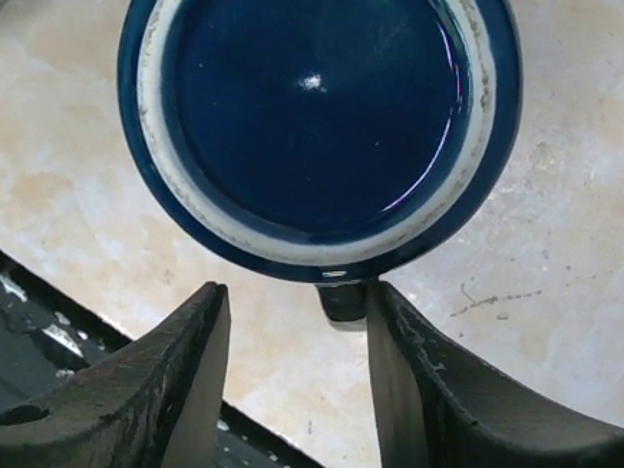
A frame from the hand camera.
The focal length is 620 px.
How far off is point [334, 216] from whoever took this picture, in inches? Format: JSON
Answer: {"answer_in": 5.0}
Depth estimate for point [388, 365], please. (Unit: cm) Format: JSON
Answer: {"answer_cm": 10.6}
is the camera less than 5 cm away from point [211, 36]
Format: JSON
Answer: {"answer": false}
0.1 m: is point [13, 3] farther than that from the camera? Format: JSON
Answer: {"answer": true}
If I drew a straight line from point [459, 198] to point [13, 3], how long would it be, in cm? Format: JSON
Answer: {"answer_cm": 16.6}
